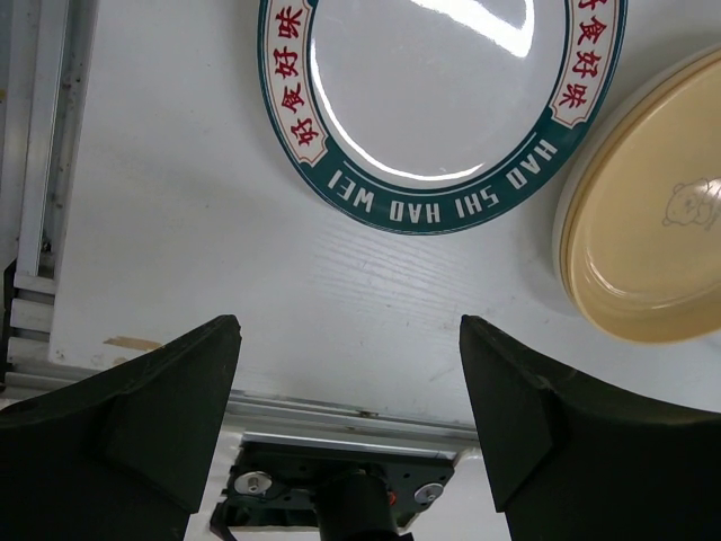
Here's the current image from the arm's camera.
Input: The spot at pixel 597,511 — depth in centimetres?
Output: 6.6cm
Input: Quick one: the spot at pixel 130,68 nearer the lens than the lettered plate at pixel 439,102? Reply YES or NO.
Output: YES
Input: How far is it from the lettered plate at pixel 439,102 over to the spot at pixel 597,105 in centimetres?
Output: 8.5cm
